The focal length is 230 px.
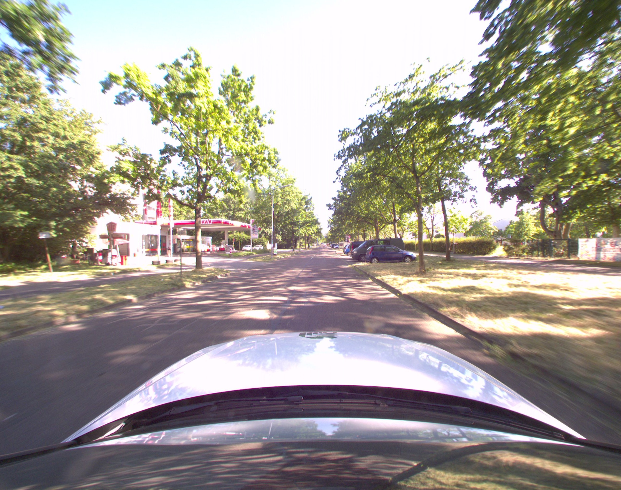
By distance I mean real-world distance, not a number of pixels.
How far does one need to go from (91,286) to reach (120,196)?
10.5 meters

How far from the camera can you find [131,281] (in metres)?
10.6

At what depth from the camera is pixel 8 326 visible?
4.75m

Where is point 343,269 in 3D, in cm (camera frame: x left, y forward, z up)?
(-180, 1482, -161)

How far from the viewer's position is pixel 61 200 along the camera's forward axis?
15.7 m

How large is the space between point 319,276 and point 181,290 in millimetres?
6136

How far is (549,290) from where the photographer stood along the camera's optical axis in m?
6.81

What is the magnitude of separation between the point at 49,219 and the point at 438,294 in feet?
71.7

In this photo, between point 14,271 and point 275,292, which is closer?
point 275,292

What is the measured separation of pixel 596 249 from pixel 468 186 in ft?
26.8

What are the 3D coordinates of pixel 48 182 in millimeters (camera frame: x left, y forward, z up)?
(15839, 13826, 3602)

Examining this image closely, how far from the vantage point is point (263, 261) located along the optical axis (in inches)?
993

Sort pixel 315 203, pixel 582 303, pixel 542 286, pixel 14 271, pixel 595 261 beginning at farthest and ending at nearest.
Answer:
pixel 315 203 → pixel 14 271 → pixel 595 261 → pixel 542 286 → pixel 582 303

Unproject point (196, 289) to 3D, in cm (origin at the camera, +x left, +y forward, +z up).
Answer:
(489, 962, -186)

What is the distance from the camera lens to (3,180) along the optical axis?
15.4m

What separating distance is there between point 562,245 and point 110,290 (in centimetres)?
2805

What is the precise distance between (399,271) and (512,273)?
4.80 m

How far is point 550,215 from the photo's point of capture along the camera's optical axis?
19.9m

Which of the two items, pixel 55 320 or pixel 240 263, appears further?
pixel 240 263

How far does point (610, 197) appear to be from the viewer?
12195 mm

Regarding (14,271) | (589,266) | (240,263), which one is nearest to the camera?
(589,266)

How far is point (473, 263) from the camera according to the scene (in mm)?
14654

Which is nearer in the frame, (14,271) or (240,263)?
(14,271)
